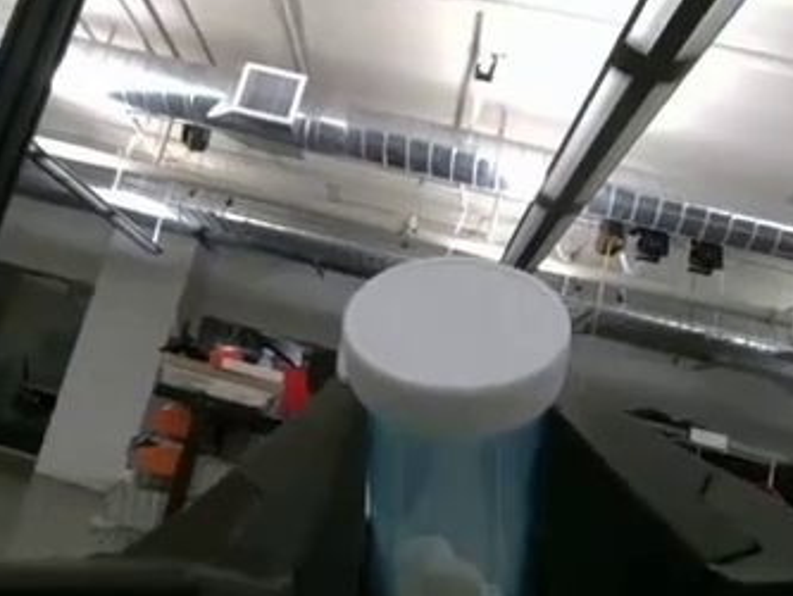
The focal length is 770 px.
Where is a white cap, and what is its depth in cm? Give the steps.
Location: (453, 327)
Endpoints: (344, 346), (567, 346)
Size in the image = 567 - 344 = 223 px
Actual size ~ 2.3 cm
Distance = focal length * actual size / size in the image = 770 * 2.3 / 223 = 7.9 cm
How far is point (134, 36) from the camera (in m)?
4.050
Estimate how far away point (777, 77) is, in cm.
308.1
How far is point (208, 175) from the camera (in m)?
4.801
